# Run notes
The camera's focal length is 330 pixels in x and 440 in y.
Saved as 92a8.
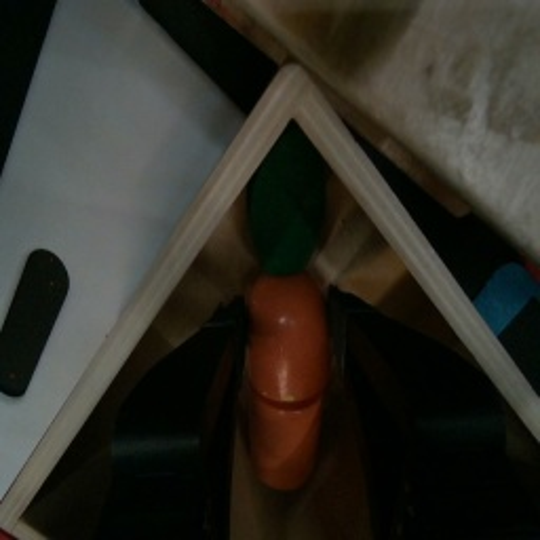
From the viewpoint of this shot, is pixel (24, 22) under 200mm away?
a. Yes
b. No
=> a.
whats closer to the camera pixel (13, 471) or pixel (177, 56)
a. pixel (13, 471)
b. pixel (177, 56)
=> b.
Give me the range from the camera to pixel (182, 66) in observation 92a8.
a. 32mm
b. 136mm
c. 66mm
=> b.
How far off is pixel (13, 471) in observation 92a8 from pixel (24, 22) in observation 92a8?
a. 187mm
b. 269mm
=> a.
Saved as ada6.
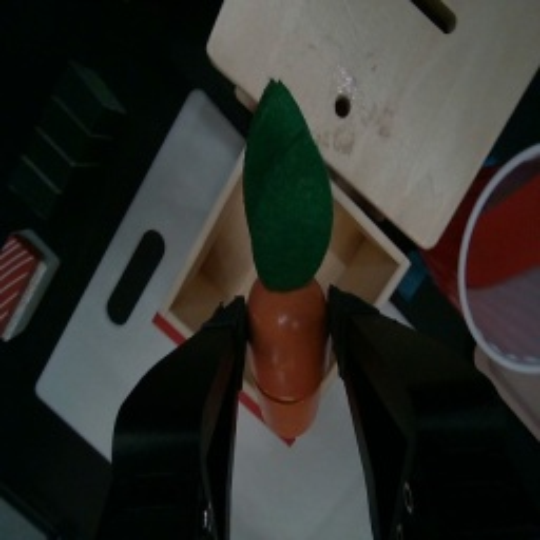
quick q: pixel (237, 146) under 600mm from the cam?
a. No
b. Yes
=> b.
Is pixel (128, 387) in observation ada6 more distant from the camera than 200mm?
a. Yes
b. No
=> a.
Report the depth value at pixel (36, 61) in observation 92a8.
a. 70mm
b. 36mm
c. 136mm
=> c.
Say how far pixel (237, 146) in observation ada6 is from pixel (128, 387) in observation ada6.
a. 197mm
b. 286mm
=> a.
